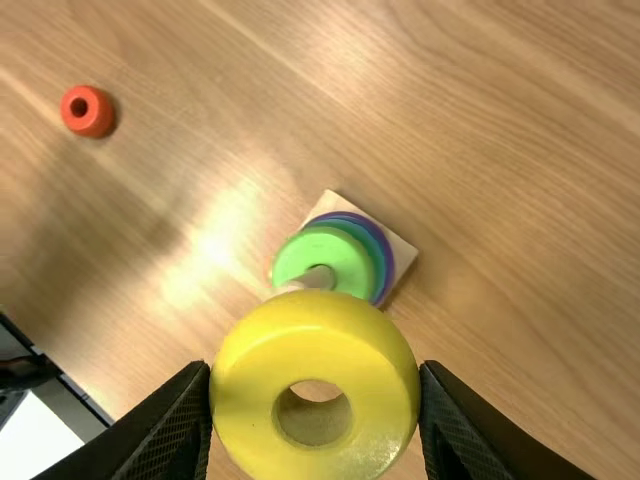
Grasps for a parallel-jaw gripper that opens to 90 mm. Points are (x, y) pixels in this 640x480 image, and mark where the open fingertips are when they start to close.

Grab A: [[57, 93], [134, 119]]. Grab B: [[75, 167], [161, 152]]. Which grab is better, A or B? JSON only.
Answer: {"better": "A", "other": "misses"}

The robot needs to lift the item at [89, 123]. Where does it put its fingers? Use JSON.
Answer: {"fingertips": [[81, 148], [106, 80]]}

